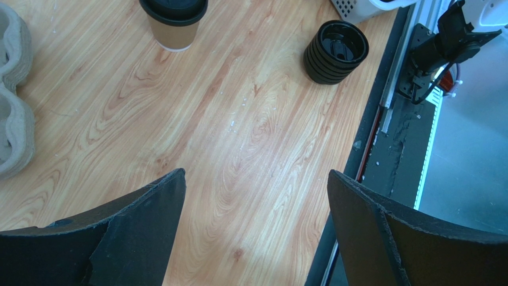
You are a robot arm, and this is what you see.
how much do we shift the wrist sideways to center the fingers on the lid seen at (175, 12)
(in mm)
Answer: 106 mm to the left
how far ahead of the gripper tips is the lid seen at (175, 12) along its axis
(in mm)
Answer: about 256 mm
